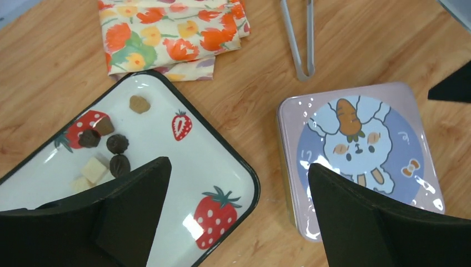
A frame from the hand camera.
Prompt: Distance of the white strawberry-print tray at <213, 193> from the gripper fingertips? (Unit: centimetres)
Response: 21.0cm

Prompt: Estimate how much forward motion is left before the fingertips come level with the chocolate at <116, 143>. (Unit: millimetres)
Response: 123mm

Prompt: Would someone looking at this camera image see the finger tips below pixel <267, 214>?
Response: No

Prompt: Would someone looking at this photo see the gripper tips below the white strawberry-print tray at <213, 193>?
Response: No

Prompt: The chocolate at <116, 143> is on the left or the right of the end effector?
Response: Left

